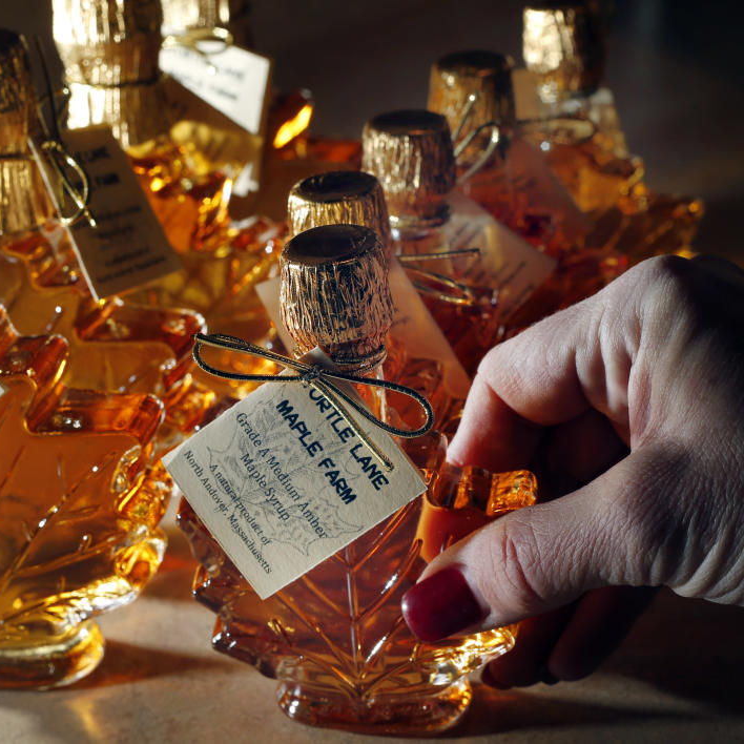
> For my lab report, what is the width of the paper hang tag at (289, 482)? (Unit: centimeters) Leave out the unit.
3.9
